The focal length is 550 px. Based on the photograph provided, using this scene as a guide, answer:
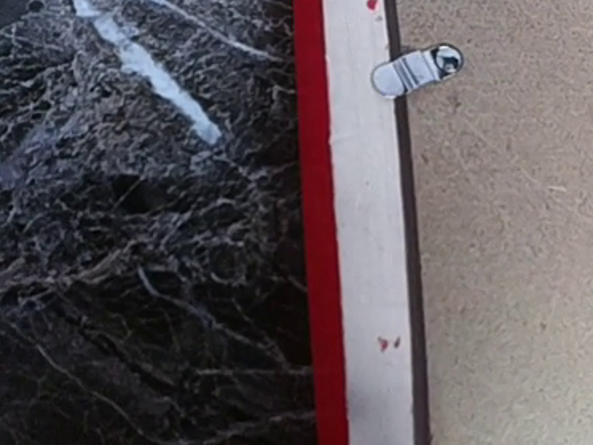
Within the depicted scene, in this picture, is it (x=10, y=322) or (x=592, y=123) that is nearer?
(x=10, y=322)

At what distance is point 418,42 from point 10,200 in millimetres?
99

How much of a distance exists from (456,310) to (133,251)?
0.241 ft

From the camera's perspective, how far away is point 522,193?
0.13 metres

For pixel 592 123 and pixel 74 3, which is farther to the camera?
pixel 592 123

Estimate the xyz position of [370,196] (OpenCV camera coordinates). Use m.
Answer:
(0.015, -0.005, 0.111)

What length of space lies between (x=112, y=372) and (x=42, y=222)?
36 millimetres

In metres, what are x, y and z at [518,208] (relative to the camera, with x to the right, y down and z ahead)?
(0.055, -0.004, 0.127)

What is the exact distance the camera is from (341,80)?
112mm

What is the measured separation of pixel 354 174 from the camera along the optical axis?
0.364 ft

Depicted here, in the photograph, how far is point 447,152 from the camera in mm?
123

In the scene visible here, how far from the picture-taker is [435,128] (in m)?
0.12

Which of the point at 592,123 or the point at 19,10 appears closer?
the point at 19,10

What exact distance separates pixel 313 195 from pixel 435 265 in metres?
0.03

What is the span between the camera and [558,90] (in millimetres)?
134

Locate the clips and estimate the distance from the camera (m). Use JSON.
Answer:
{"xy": [415, 67], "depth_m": 0.113}

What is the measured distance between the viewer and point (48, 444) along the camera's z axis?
0.10m

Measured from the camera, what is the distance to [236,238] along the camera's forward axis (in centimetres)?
12.2
